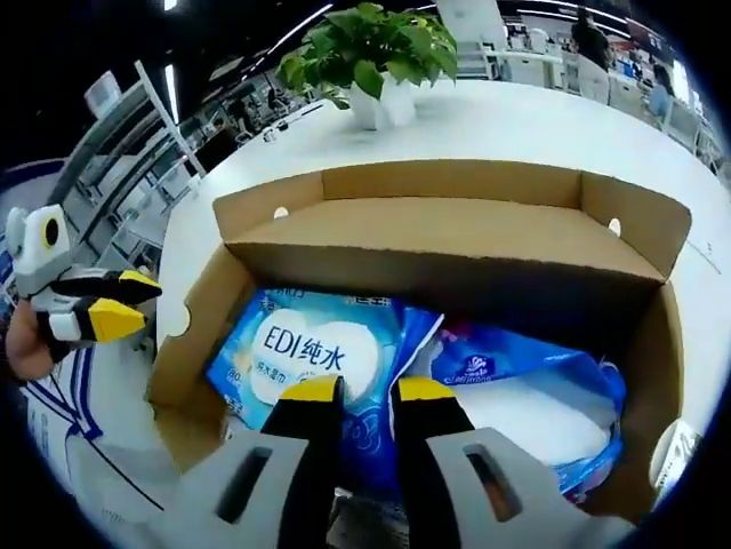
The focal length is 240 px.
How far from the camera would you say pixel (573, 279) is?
approximately 7.1 cm
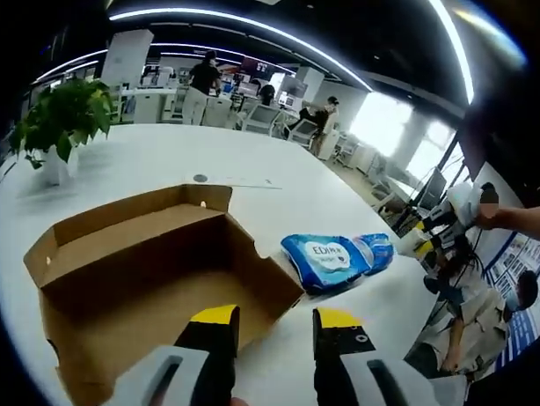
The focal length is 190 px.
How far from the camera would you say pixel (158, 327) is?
approximately 16.6 cm
